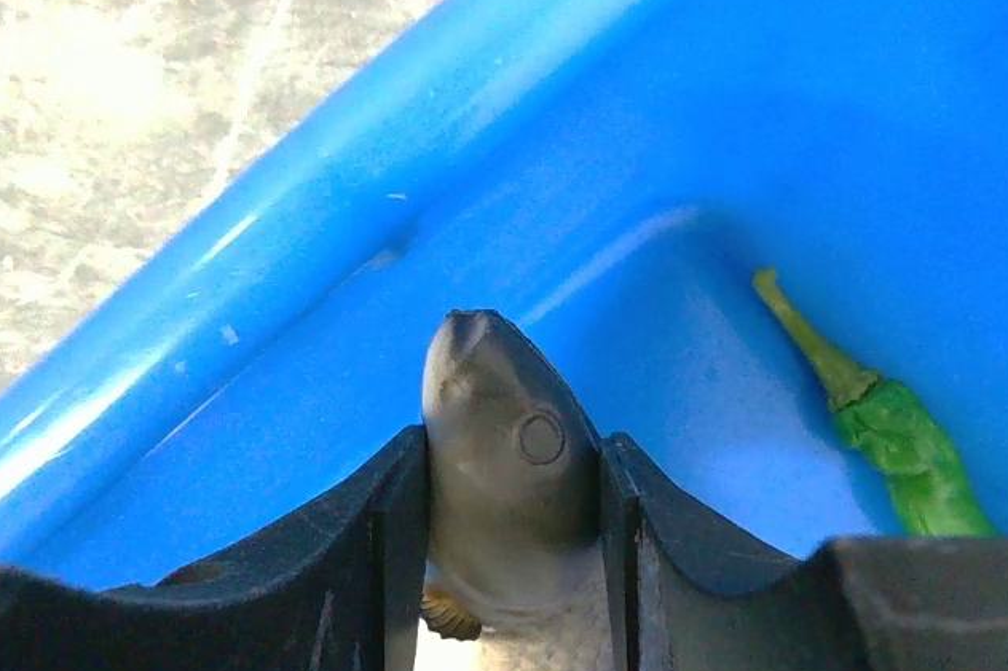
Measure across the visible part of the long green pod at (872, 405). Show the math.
True span ≈ 2.2 cm
Endpoints: (837, 431), (902, 384)
Apparent span = √((902 - 837)² + (431 - 384)²) = 80 px
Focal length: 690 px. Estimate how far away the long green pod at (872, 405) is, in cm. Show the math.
Distance = focal length · true span / apparent span = 690 · 2.2 / 80 = 19.0 cm
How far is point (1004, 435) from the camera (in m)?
0.195
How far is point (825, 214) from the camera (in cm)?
19.8
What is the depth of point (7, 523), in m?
0.090
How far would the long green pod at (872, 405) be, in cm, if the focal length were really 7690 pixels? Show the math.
Distance = focal length · true span / apparent span = 7690 · 2.2 / 80 = 211.5 cm
